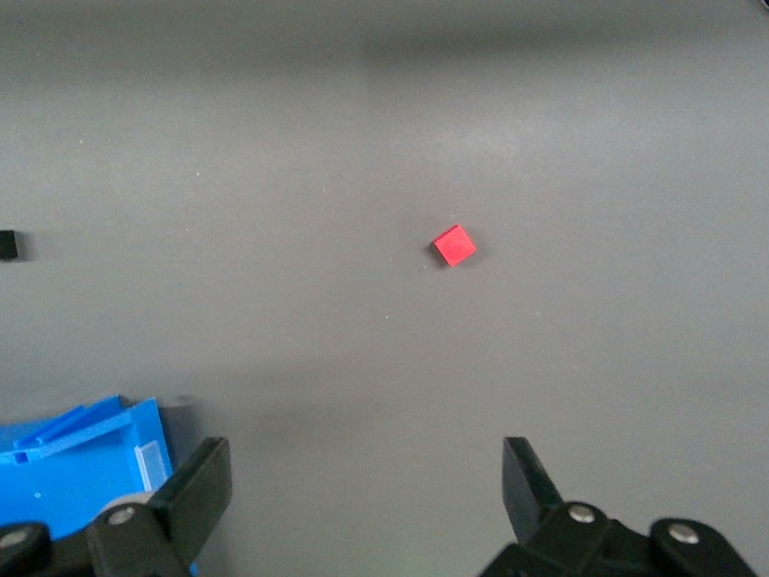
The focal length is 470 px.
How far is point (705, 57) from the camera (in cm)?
53.6
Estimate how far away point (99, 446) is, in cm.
61.5
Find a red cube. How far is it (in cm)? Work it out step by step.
Position in the image: (454, 245)
Endpoints: (446, 232), (464, 259)
Apparent size = √((464 - 446)² + (259 - 232)²) = 32 px
Real size ≈ 3.8 cm
Depth = focal length × real size / apparent size = 470 × 3.8 / 32 = 55.8 cm
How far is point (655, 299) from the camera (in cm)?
57.6
